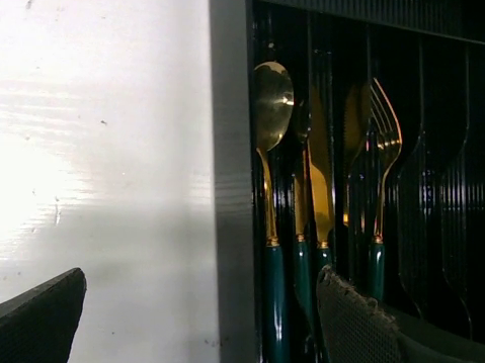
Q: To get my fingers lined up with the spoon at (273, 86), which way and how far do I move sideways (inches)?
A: My estimate is 1.5 in right.
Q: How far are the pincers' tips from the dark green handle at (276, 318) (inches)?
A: Close to 3.9 in.
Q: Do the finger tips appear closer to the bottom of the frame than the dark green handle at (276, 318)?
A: No.
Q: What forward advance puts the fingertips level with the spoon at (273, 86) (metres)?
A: 0.117 m in the pointing direction.
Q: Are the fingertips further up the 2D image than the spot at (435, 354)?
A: Yes.
